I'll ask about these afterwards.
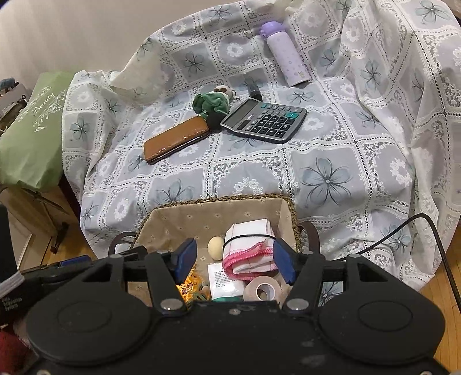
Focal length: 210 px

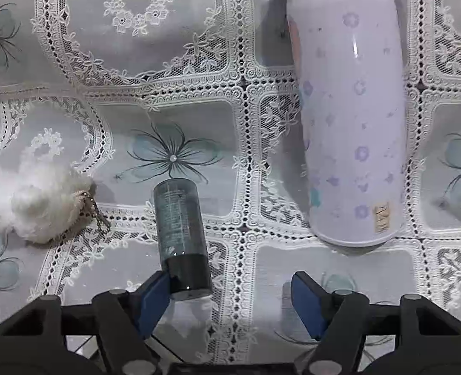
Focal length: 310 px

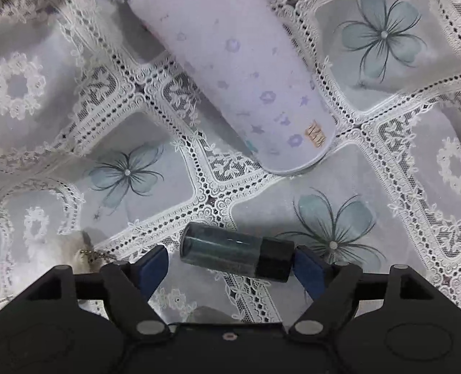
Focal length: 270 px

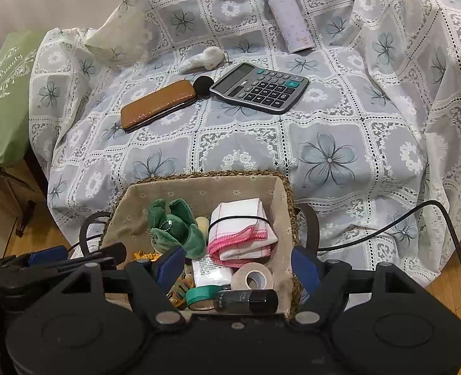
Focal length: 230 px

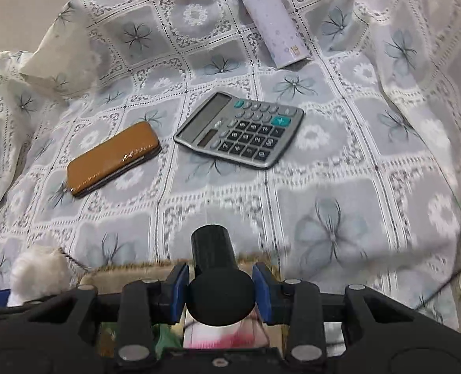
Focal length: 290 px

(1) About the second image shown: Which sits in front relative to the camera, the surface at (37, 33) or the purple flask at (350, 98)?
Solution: The purple flask at (350, 98).
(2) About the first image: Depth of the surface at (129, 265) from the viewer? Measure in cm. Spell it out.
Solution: Eight centimetres.
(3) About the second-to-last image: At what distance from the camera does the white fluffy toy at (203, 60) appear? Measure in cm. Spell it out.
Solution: Forty-seven centimetres.
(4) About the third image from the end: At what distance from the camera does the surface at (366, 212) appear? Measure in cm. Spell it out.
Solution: Sixteen centimetres.
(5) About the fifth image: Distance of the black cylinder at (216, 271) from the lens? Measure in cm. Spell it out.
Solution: Twelve centimetres.
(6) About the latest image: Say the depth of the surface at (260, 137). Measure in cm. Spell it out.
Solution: Thirty-five centimetres.
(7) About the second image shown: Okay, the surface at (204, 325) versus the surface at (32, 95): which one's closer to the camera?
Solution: The surface at (204, 325).
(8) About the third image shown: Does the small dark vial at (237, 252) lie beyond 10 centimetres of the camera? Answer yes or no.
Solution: Yes.
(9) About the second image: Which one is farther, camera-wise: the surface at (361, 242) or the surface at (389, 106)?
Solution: The surface at (361, 242).
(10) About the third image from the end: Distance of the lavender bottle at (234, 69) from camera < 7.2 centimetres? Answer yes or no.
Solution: No.
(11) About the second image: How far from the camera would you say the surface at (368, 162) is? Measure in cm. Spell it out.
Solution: Sixteen centimetres.
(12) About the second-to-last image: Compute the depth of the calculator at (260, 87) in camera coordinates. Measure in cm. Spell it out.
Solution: Thirty-eight centimetres.
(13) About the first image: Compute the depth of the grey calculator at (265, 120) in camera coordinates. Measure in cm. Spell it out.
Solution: Forty centimetres.
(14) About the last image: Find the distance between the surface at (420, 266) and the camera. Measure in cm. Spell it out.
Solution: Twenty-five centimetres.
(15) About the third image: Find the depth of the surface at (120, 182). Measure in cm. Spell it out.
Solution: Twenty-two centimetres.
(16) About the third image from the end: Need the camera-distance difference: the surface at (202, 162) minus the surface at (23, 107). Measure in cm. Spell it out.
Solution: Seven centimetres.
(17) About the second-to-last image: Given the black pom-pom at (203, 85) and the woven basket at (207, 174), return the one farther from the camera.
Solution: The black pom-pom.
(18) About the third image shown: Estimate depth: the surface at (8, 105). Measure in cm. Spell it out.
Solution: Thirteen centimetres.
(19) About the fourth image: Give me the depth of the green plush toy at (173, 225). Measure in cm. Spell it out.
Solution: Twenty-nine centimetres.
